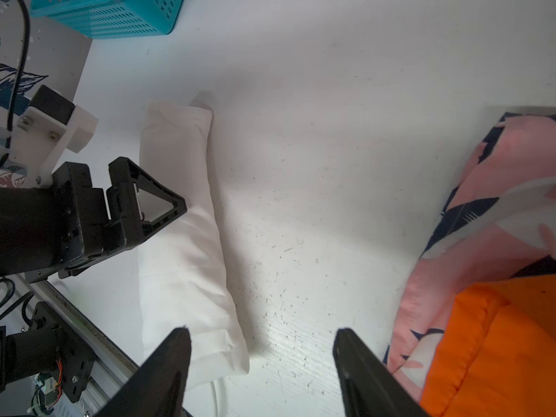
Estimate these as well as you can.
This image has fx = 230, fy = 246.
Is the spot at 255,39 located more distant from the camera compared to the spot at 409,331?
(A) No (B) Yes
Answer: (B)
what's the gap in depth from the spot at 358,318 to the spot at 115,24
(A) 18.3 centimeters (B) 34.1 centimeters
Answer: (A)
Estimate how far from the lens the spot at 237,90 is.
(A) 31.8 centimeters (B) 49.3 centimeters
Answer: (A)
